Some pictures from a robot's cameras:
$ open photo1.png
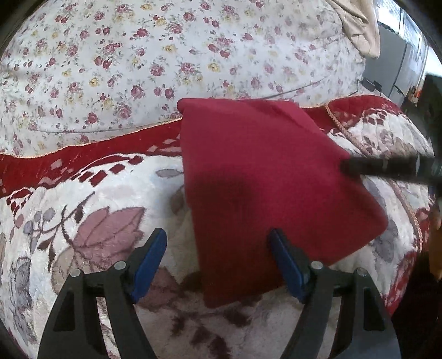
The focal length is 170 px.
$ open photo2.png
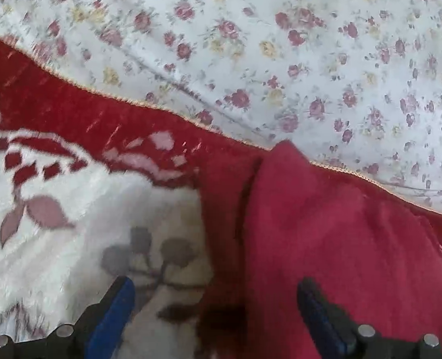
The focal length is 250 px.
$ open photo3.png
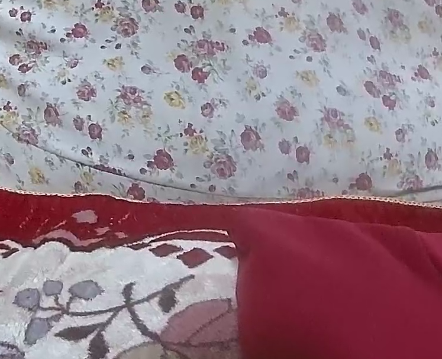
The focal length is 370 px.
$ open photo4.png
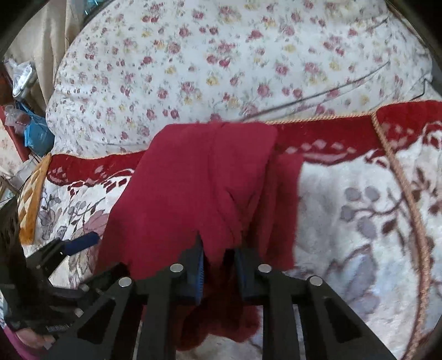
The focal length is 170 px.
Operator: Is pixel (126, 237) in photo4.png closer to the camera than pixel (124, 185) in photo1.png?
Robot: yes
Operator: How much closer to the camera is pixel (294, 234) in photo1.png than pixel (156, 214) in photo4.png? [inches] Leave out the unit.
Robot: 1.4
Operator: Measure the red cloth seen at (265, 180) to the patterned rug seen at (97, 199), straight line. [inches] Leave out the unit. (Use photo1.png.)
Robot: 7.5
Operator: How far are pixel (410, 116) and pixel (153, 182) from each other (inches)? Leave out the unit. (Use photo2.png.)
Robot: 17.2
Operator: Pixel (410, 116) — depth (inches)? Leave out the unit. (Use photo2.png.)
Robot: 13.3
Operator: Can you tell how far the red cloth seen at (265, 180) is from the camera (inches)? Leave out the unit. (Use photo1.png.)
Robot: 5.4
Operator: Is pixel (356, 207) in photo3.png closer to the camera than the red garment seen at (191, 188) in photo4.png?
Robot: no
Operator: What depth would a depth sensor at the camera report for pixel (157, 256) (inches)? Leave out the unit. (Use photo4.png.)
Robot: 5.1
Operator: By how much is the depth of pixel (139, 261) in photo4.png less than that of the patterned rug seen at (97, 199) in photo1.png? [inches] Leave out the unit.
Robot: 1.3
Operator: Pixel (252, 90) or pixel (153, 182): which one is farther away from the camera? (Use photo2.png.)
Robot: pixel (252, 90)
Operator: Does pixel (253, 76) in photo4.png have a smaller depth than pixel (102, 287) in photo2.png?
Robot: no
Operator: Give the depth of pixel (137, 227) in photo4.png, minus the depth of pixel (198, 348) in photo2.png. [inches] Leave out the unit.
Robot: 0.9
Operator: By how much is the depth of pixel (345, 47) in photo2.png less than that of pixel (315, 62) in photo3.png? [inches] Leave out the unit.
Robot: 6.6
